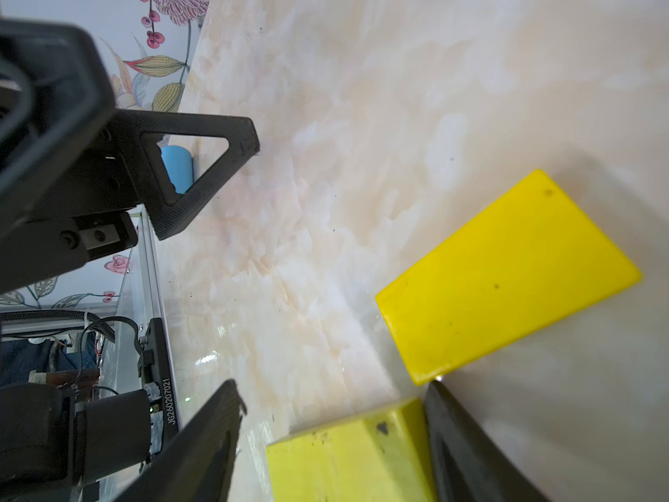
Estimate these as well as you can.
Looking at the image, how far left or right of the fingertips is the bright yellow block seen at (504, 277)? Report lengths in meters. Use a full sentence. The lateral shift required before the jaws line up with the bright yellow block seen at (504, 277) is 0.041 metres right.
Please say distance from gripper finger tip until the greenish-yellow block seen at (348, 451). Report lengths in meters. Use a full sentence. The distance from the fingertips to the greenish-yellow block seen at (348, 451) is 0.021 metres.
Find the gripper-frame vertical offset from the pointing axis to the bright yellow block seen at (504, 277). Report lengths in meters. Use a full sentence. In the eye-in-hand camera, the up/down gap between the gripper's aim and the bright yellow block seen at (504, 277) is 0.049 metres up.
